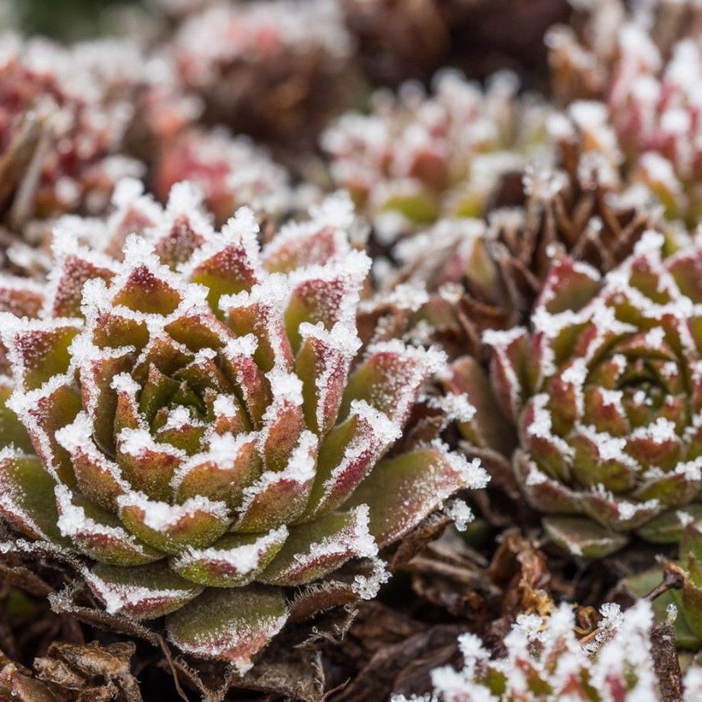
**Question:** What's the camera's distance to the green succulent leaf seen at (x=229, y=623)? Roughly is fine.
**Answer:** 5 inches.

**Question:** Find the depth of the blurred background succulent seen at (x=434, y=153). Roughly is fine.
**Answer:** 8 inches.

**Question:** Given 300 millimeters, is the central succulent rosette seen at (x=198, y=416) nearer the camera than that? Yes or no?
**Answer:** Yes.

